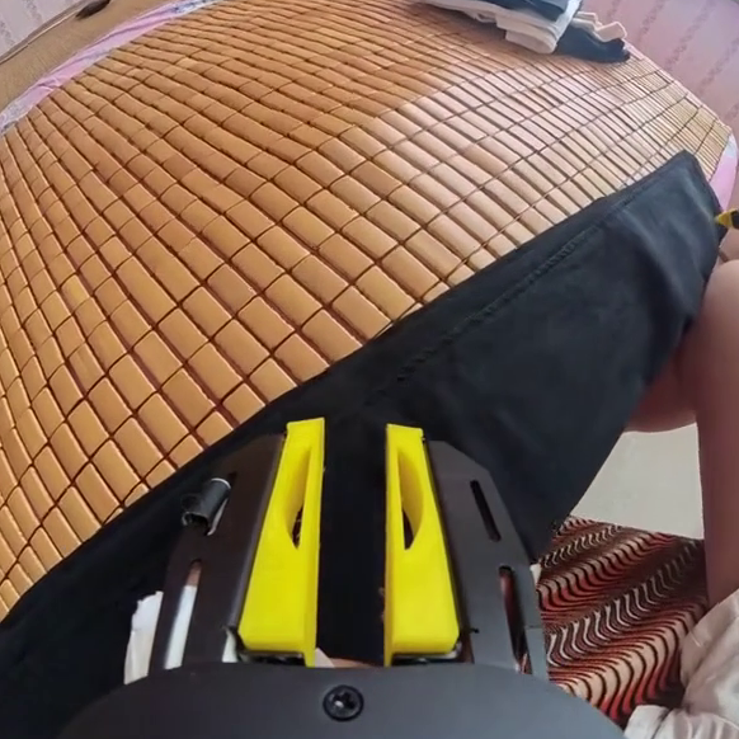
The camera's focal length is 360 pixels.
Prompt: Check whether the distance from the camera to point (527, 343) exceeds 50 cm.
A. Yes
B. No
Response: B. No

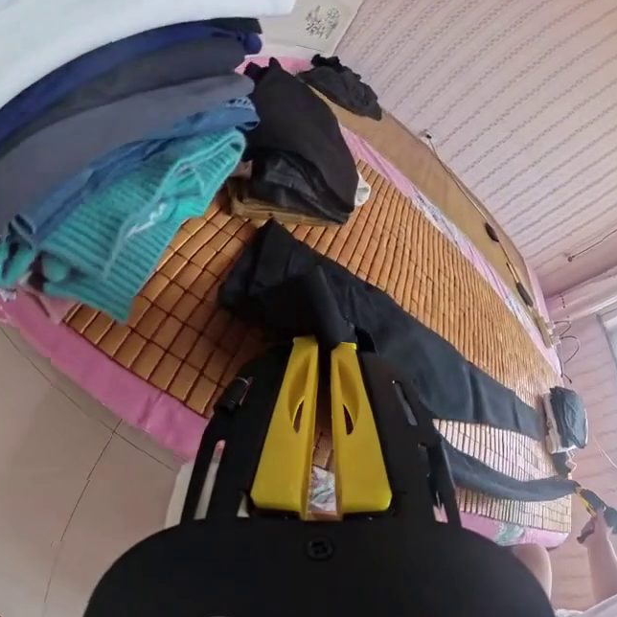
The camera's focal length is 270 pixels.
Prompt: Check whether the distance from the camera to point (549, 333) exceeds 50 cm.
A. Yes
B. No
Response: A. Yes

